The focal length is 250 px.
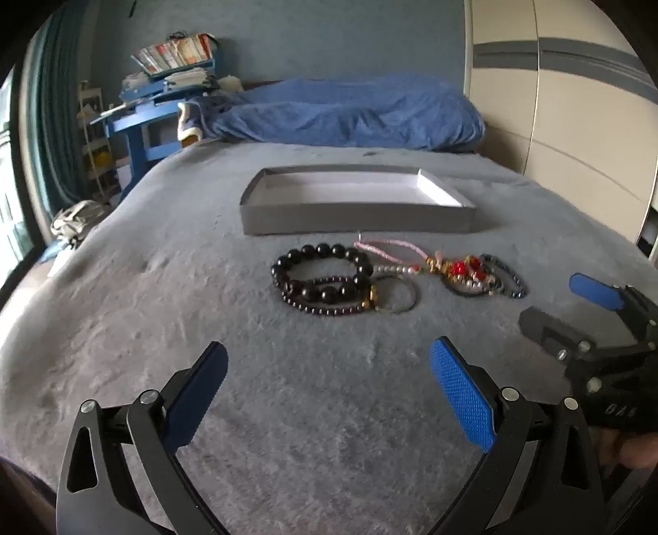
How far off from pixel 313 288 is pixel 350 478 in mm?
134

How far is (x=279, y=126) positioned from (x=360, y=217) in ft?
2.85

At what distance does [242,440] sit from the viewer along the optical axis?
0.338 ft

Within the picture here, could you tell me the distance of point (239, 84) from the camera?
4.142 feet

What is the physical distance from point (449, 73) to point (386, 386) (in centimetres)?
228.1

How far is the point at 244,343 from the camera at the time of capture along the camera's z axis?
0.518ft

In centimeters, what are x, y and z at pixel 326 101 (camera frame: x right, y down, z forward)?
(-1.1, -80.1, 99.6)

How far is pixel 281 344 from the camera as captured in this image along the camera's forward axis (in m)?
0.16

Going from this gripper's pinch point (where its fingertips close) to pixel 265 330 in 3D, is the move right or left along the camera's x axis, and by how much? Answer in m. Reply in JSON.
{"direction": "left", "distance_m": 0.043}

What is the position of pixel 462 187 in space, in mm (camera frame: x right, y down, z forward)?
(295, -186, 485)

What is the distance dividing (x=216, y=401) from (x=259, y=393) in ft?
0.09

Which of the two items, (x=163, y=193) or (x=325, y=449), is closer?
(x=325, y=449)

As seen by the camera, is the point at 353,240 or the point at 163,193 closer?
the point at 353,240

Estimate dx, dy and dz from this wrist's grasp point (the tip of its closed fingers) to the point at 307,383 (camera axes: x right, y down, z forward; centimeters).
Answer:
(-1.2, 2.9, 0.5)

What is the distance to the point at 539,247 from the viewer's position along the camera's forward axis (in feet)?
0.92

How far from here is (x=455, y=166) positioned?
681 millimetres

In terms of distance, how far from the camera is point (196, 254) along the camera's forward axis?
9.71 inches

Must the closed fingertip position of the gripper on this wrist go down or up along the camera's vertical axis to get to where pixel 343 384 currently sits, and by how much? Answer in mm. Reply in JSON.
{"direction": "down", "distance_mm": 30}

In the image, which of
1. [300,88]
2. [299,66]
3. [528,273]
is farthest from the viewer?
[299,66]

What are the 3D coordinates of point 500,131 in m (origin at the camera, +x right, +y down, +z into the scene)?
(1.204, -0.982, 1.272)

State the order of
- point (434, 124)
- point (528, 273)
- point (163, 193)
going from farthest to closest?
1. point (434, 124)
2. point (163, 193)
3. point (528, 273)

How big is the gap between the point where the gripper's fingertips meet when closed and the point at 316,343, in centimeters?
3.3

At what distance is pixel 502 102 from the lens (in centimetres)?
115.4

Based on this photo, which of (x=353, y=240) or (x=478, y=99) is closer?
(x=353, y=240)

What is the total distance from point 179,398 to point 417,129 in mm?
1146

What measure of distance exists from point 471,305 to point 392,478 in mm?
152

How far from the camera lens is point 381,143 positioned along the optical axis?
3.076ft
